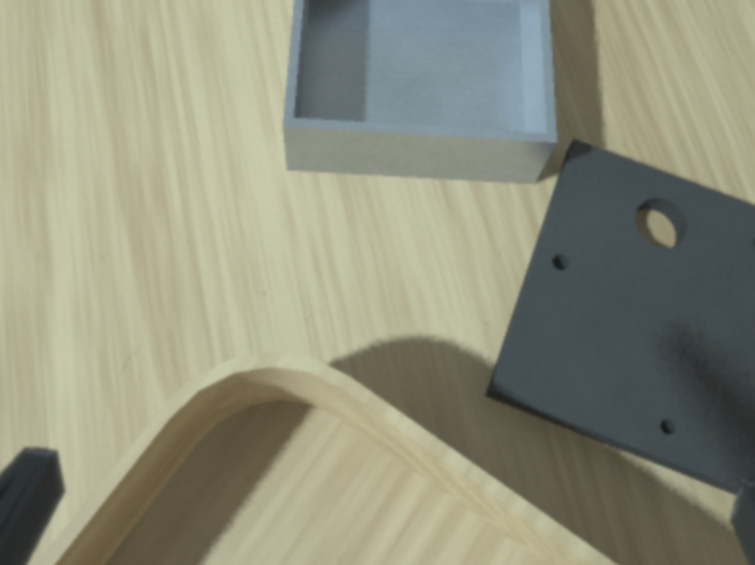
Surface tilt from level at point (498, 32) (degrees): 0°
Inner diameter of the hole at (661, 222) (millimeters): 18 mm
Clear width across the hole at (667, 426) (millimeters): 5 mm
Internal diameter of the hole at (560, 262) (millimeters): 6 mm
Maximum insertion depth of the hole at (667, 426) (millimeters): 9 mm
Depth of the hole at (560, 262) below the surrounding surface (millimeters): 6 mm
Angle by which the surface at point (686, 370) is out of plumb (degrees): 90°
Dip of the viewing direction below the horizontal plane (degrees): 72°
